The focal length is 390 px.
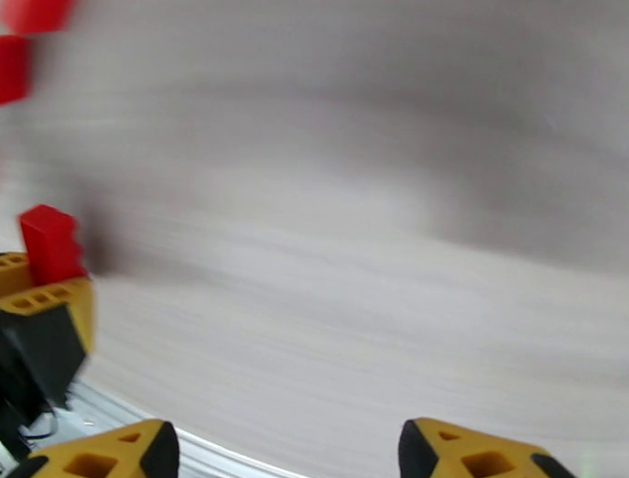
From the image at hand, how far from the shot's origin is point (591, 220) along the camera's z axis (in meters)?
0.11

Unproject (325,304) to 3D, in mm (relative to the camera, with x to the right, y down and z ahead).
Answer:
(5, 27, 159)

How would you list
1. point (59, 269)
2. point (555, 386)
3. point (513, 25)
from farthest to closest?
point (59, 269)
point (555, 386)
point (513, 25)

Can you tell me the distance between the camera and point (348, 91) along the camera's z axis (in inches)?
4.76

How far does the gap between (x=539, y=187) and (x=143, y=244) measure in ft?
0.58

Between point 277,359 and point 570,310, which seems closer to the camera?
point 570,310

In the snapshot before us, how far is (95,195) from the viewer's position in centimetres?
17.7

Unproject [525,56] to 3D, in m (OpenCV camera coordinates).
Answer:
(0.067, -0.058, 0.097)

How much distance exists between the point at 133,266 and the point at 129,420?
18.0 cm

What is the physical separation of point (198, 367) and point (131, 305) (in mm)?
53

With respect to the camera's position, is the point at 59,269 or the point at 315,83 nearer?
the point at 315,83

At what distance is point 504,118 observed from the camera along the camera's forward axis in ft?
0.35

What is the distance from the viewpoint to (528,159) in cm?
11.1

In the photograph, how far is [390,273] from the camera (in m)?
0.14

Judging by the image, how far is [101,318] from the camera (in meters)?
0.22

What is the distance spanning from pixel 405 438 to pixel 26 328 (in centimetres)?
15.0

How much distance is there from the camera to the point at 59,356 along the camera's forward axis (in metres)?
0.14

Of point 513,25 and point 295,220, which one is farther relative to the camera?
point 295,220

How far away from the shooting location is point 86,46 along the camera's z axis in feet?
0.47

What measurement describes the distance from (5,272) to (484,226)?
225 mm

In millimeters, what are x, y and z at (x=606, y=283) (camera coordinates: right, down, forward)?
(115, 16, 115)

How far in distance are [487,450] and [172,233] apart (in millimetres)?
153

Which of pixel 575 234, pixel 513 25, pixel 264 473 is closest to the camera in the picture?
pixel 513 25
